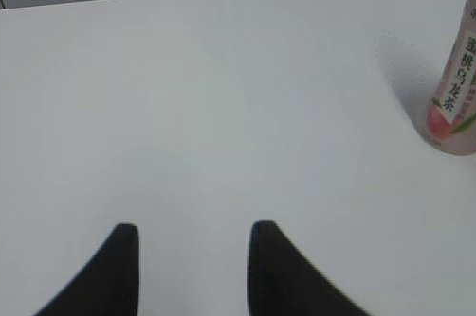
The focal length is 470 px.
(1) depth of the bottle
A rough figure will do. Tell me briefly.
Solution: Looks like 0.42m.
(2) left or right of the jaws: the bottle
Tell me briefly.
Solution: For the bottle, it's right.
